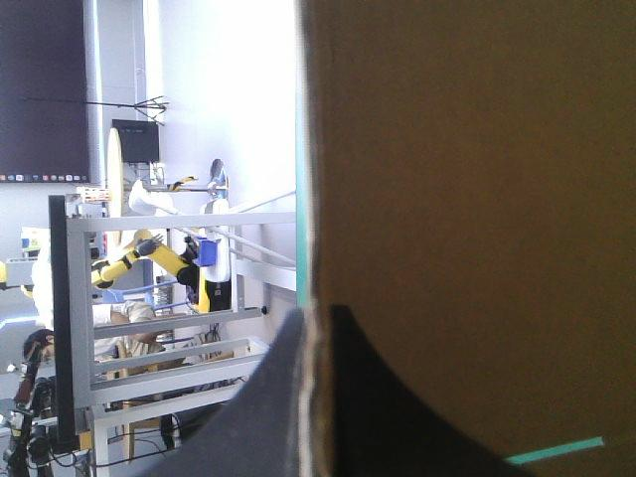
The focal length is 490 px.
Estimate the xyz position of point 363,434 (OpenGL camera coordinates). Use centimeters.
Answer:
(0.7, -3.0, -6.7)

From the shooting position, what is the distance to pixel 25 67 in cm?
361.3

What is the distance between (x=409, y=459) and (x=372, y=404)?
0.050ft

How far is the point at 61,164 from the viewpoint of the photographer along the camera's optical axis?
372.8cm

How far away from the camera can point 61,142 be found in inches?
146.90

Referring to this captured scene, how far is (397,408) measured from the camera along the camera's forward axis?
7.4cm

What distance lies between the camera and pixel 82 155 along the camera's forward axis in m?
3.810

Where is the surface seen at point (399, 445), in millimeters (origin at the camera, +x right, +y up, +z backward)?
(11, -30, -64)

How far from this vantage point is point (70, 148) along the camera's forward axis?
3.764m

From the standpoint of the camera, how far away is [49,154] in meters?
3.689

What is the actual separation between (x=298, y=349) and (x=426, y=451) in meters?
0.036

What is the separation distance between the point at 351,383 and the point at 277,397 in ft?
0.041

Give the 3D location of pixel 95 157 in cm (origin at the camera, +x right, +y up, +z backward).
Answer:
(-169.6, 44.1, -385.2)

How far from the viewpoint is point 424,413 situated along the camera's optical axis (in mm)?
73

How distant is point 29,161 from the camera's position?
3.621 m
